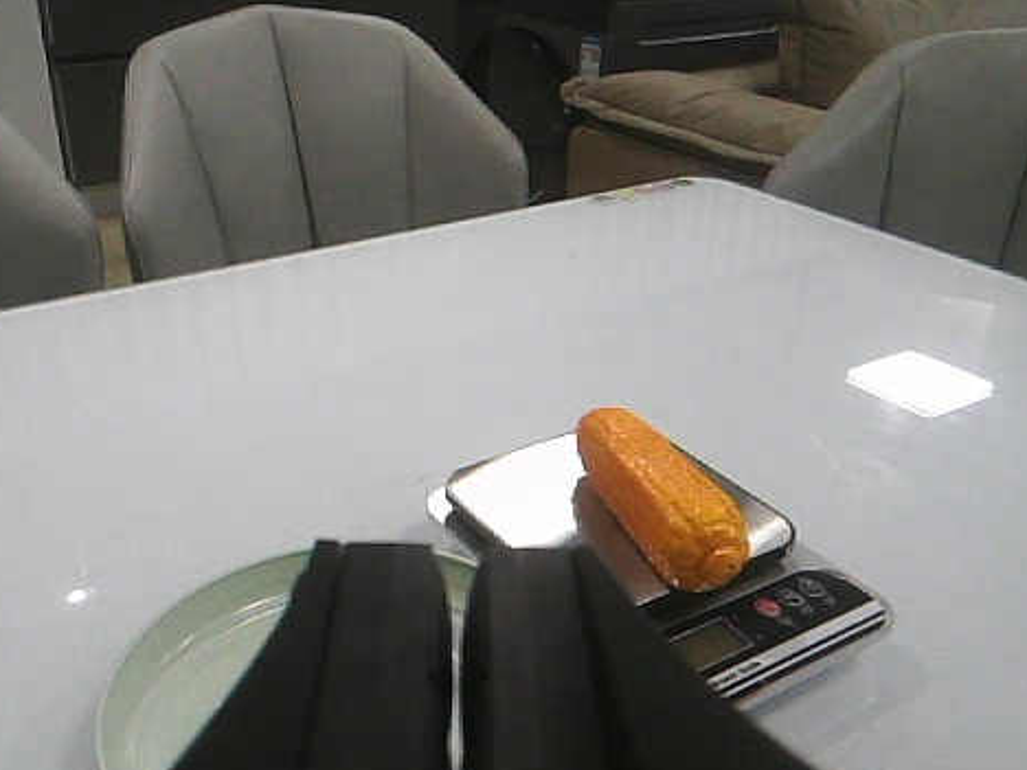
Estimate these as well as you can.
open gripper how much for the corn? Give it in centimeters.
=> 4.5
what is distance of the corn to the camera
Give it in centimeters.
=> 47.6
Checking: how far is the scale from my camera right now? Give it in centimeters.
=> 48.6
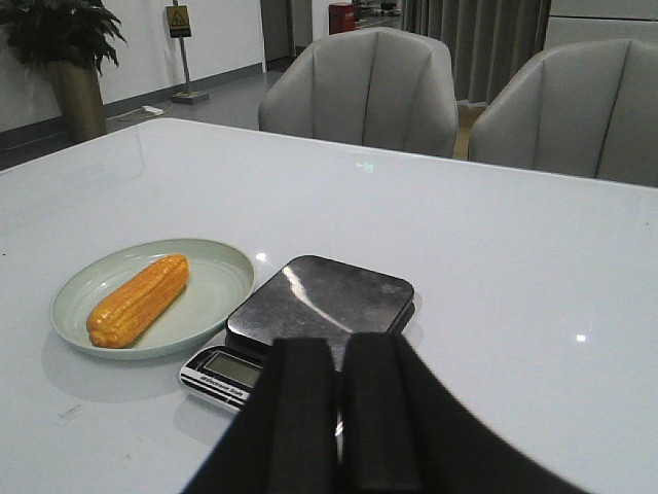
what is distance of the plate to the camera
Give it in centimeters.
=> 55.2
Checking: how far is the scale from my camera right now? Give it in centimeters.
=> 47.0
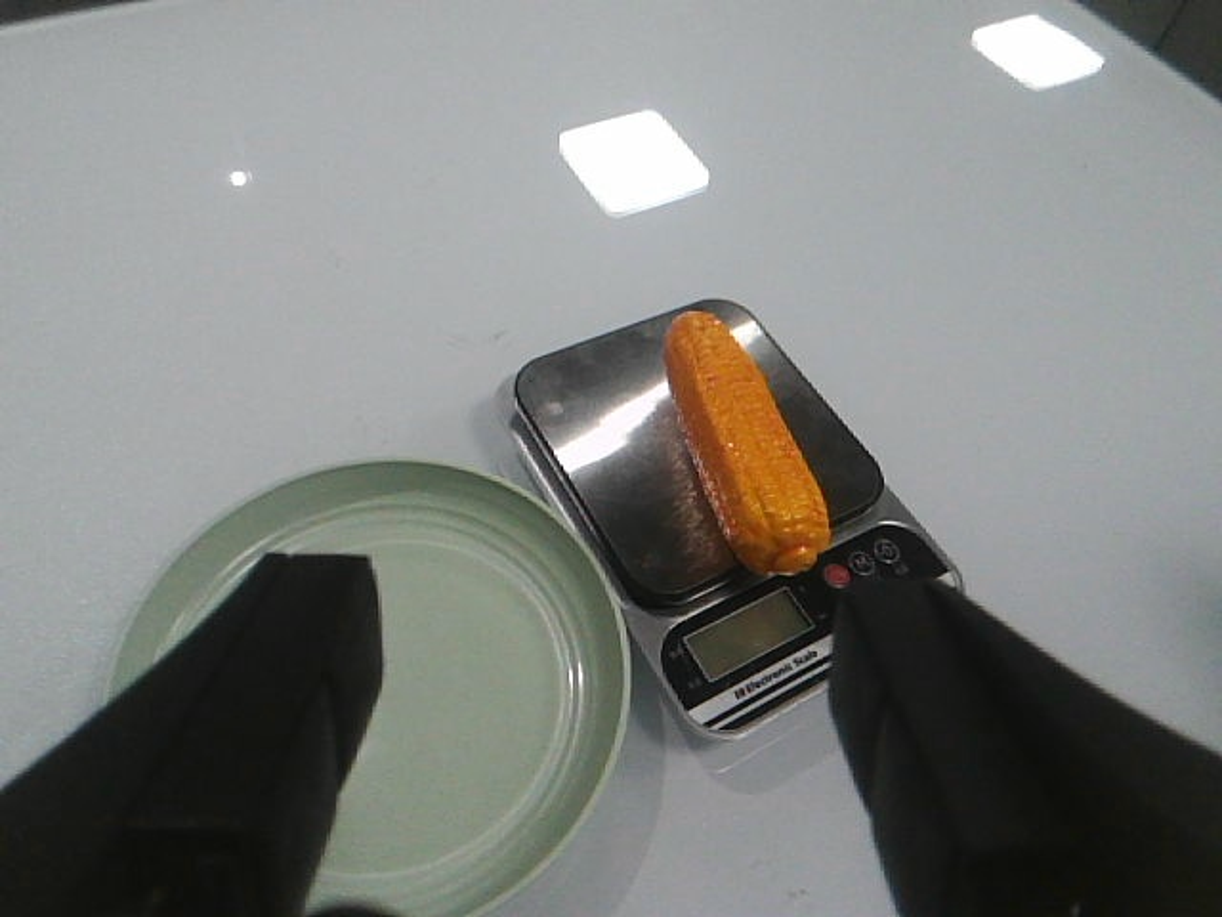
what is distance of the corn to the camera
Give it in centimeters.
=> 37.7
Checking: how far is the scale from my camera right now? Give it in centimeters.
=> 39.0
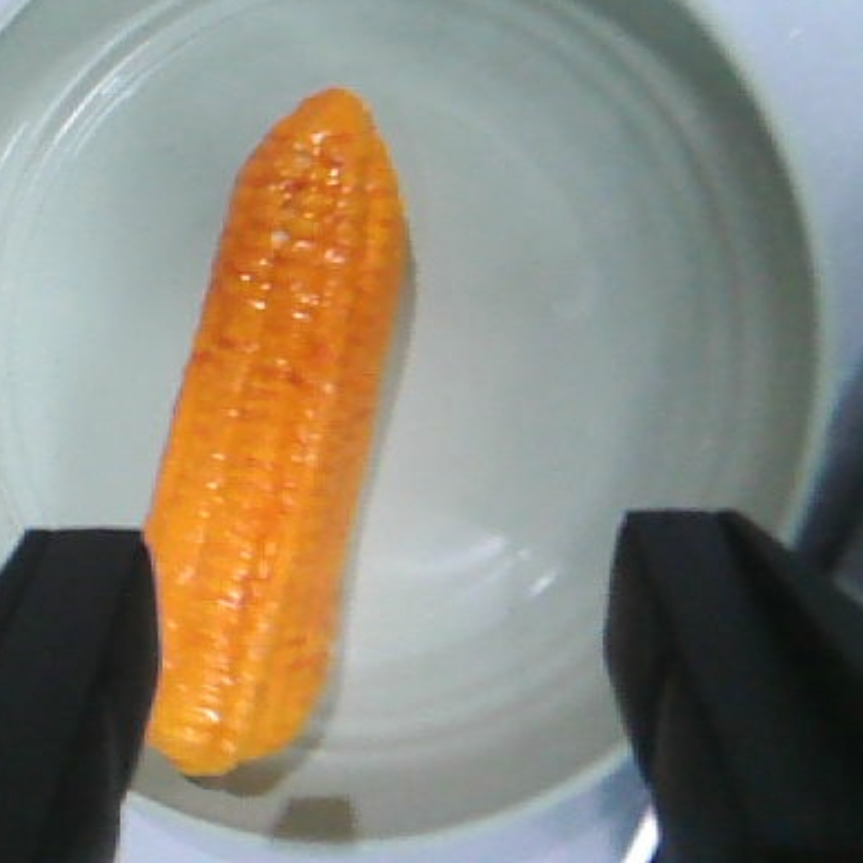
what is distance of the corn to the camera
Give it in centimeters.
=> 19.9
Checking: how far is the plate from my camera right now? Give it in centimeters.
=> 22.3
